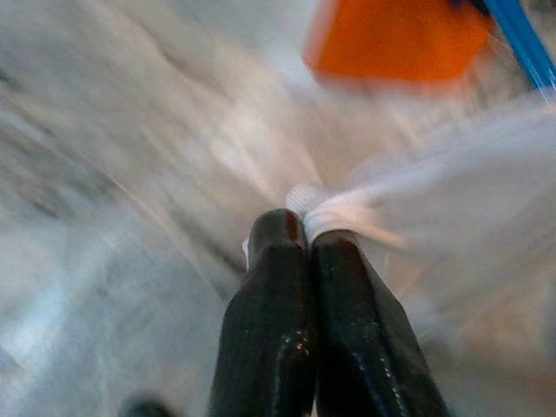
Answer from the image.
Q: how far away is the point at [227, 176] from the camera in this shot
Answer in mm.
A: 769 millimeters
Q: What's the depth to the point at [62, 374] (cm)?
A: 57.9 centimeters
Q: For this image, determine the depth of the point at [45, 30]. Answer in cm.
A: 84.4 centimeters
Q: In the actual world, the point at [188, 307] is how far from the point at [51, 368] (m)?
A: 0.236 meters
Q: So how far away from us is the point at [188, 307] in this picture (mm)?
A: 657 millimeters
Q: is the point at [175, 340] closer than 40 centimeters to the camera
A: Nope
